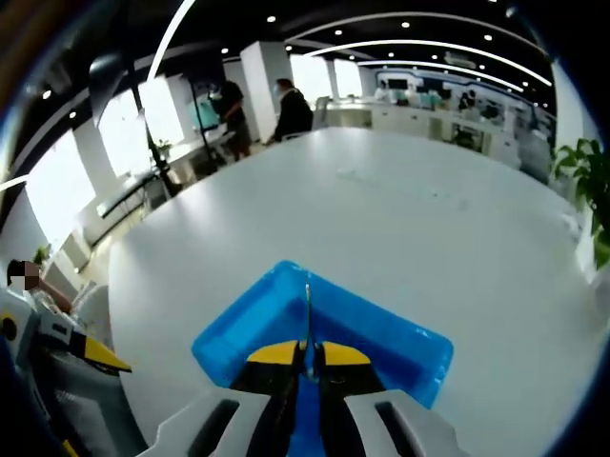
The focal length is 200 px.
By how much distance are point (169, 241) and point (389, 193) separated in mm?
461

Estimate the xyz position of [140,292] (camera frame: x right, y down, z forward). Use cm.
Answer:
(-29.1, 8.4, 25.7)

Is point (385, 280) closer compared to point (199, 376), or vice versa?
point (199, 376)

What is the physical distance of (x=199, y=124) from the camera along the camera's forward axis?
1.343 metres

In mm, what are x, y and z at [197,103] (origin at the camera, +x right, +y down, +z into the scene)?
(-943, -1218, 1237)

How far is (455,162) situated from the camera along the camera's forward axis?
18.29 inches

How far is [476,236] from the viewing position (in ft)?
0.781

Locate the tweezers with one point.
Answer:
(309, 322)

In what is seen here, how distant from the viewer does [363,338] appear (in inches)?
6.42

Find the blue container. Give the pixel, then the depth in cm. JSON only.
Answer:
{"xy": [381, 345], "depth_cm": 15.1}

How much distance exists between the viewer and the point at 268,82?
2.510 meters

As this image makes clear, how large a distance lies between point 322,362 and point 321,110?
1955mm

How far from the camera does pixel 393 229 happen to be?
281 millimetres

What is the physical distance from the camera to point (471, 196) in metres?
0.319

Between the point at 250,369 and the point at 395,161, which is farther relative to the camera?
the point at 395,161

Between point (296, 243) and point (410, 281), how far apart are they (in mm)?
163

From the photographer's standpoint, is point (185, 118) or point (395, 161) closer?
point (395, 161)

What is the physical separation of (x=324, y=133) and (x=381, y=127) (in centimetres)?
169.6

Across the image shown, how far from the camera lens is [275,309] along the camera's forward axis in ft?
0.651
